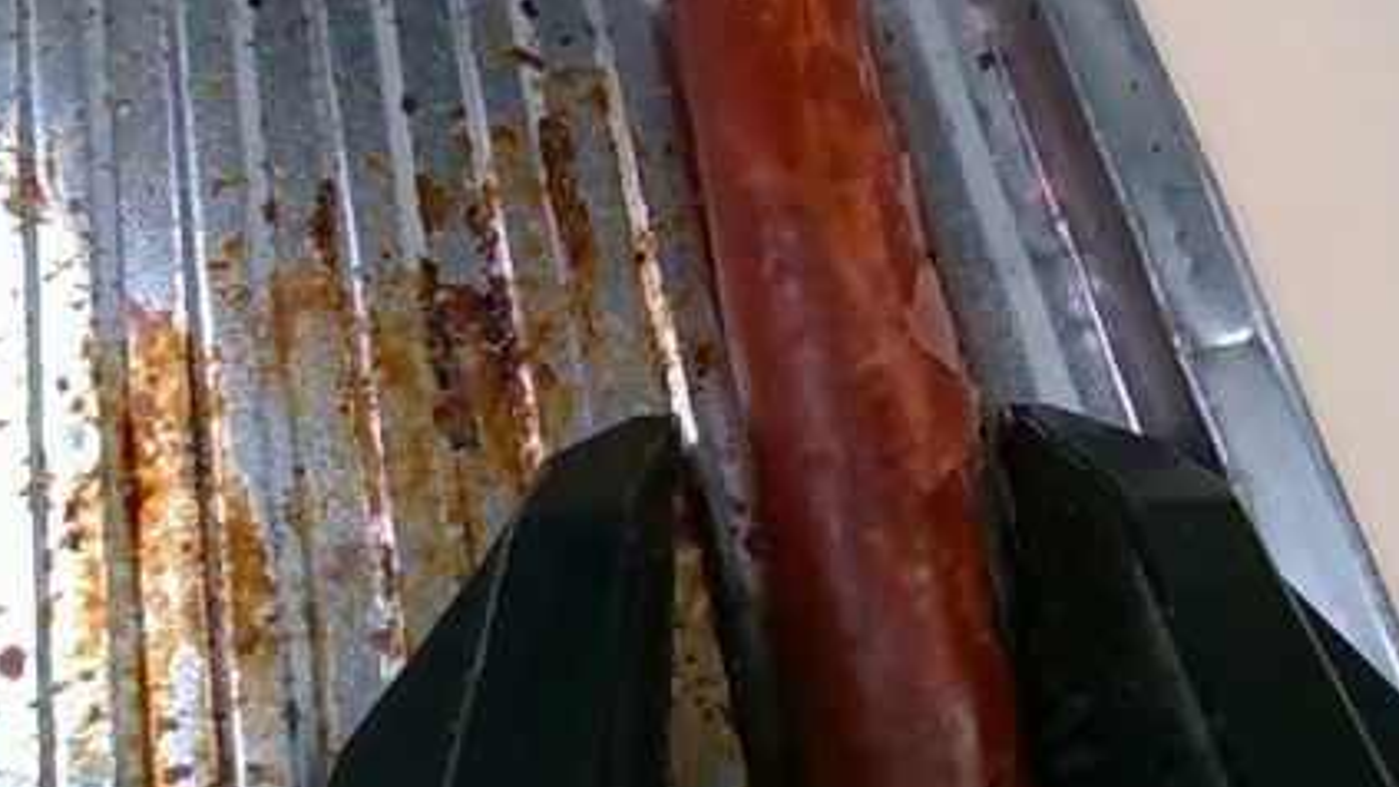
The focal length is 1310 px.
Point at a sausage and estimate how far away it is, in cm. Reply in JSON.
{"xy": [838, 560], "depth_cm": 8.6}
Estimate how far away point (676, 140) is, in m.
0.122
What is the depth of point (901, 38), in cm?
12.8
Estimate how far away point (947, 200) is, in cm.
12.2
